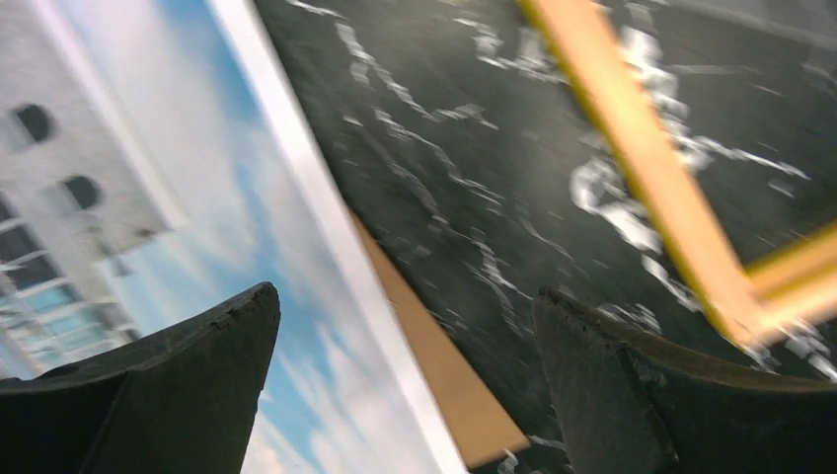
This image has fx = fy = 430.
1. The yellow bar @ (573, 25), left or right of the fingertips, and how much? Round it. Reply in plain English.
Around 0.06 m right.
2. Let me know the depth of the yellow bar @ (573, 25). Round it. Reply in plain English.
That's 0.16 m.
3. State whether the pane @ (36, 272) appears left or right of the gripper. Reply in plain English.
Left, judging by the image.
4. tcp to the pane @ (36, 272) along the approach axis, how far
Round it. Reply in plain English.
0.05 m or so.
